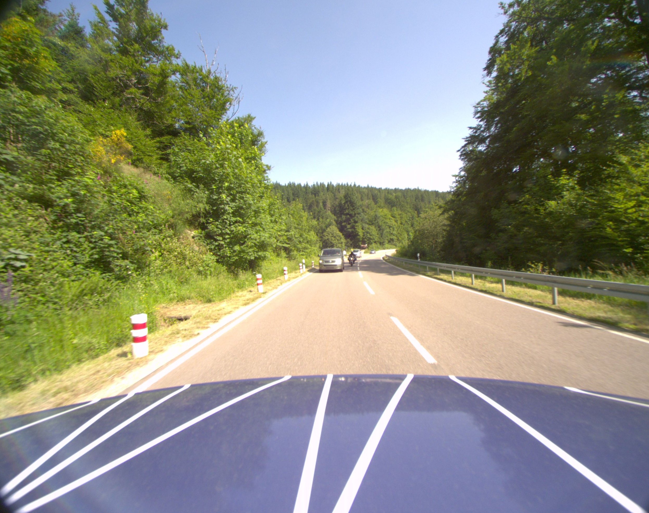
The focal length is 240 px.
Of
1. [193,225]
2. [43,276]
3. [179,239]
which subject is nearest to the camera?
[43,276]

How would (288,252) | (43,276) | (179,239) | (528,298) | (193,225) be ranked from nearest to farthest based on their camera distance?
1. (43,276)
2. (528,298)
3. (179,239)
4. (193,225)
5. (288,252)

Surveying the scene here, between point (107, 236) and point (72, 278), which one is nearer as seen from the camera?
point (72, 278)

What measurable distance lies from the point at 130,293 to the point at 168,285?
122 centimetres

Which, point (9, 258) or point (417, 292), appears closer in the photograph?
point (9, 258)

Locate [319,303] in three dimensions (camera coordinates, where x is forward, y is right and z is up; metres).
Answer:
(7.90, -0.15, -1.56)

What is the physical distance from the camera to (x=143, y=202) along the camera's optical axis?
10.4 m

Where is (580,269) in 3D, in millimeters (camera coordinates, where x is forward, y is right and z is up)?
(10400, 11544, -586)

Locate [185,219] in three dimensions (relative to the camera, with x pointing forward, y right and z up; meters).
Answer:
(10.79, -6.21, 1.66)

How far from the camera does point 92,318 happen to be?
5.37m

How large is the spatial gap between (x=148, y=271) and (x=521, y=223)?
60.6ft

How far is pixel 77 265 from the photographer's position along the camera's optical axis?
655 centimetres

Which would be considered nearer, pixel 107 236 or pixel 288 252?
pixel 107 236

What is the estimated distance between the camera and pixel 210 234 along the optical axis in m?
11.8

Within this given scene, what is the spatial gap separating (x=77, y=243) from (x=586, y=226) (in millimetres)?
19037

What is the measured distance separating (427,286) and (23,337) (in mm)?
11969

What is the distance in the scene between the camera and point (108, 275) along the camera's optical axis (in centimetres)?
724

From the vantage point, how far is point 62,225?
23.8 ft

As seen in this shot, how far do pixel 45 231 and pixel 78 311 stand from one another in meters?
3.09

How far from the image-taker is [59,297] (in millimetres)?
5328

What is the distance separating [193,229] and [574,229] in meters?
17.7

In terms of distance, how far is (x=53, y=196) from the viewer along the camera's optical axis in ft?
22.9

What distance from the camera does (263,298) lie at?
29.9 ft
